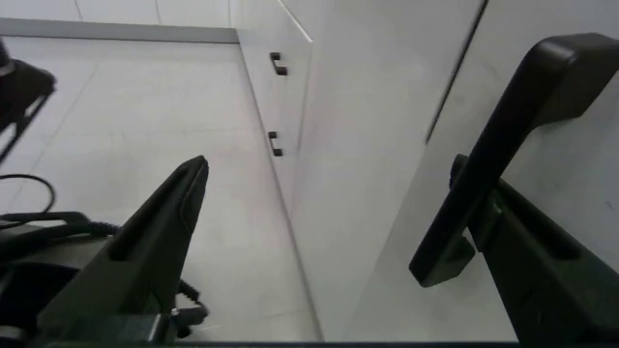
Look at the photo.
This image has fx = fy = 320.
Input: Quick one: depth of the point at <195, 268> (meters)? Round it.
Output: 0.78
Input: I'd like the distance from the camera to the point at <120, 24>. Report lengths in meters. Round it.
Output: 1.76
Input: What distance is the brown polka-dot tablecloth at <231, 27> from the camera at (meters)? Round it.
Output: not in view
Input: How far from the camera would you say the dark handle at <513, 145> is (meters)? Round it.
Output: 0.10
